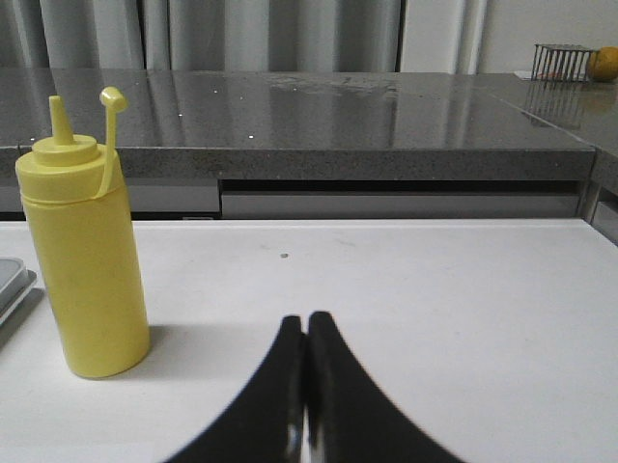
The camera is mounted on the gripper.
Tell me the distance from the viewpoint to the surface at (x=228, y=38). 114.3 centimeters or so.
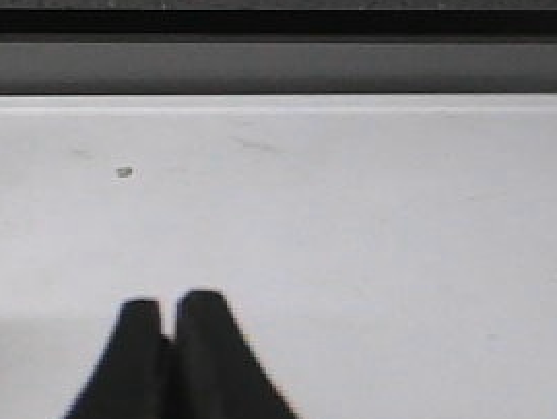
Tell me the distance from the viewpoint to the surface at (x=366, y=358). 41.3 centimeters or so.
